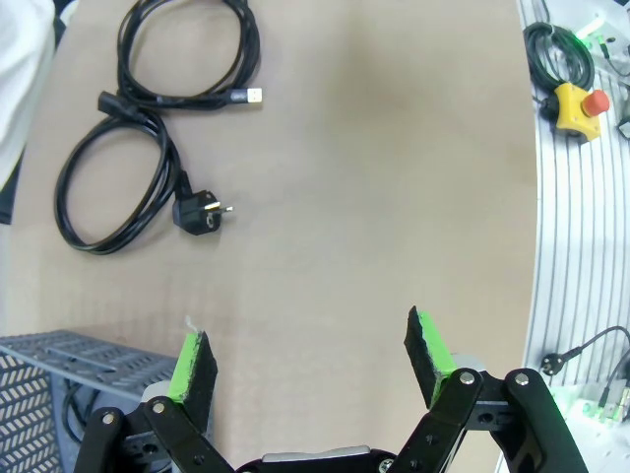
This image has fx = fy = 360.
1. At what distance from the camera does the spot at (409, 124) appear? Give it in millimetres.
329 mm.
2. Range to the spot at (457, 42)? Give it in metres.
0.34 m.
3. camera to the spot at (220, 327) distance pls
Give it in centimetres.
32 cm.
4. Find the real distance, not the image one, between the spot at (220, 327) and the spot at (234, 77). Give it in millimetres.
246 mm.
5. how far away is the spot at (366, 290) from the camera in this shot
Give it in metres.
0.32 m.
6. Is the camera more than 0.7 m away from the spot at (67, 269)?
No.
